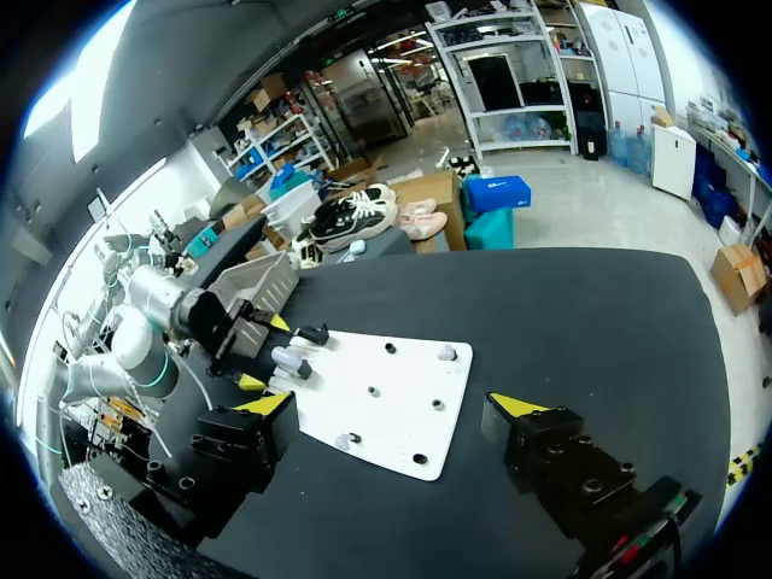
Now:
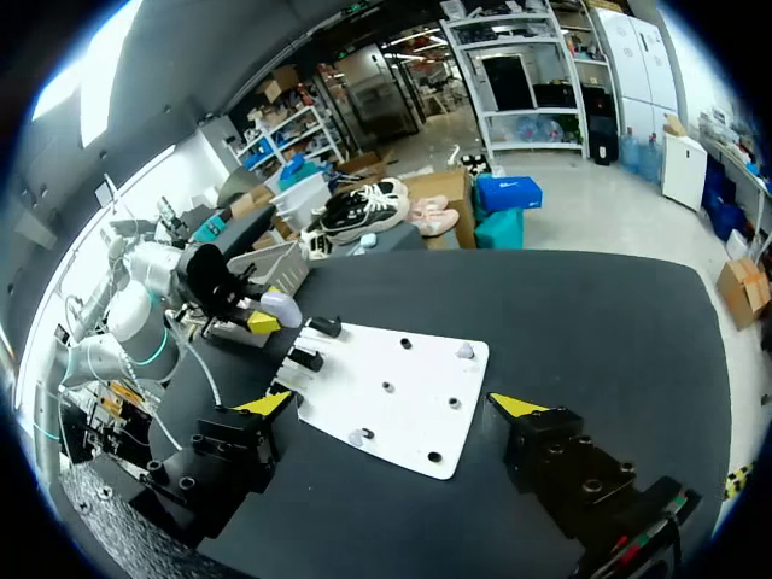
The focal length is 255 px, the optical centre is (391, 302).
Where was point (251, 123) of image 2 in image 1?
[241, 133]
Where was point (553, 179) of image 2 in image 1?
[541, 176]
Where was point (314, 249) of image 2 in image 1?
[305, 257]
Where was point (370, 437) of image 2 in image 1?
[357, 441]
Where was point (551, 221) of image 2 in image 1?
[541, 219]
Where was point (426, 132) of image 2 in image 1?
[414, 135]
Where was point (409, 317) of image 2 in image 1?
[396, 323]
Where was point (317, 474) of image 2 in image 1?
[309, 479]
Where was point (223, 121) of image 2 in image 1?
[213, 132]
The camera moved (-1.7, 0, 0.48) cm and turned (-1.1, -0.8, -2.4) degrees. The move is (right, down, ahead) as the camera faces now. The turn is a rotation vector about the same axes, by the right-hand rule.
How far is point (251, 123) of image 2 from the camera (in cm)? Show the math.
In image 1: (241, 133)
Lens distortion: too large to triangulate
Estimated depth ≈ 348.5 cm
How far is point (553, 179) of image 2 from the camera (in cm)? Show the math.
In image 1: (541, 176)
Lens distortion: too large to triangulate
Estimated depth ≈ 179.3 cm
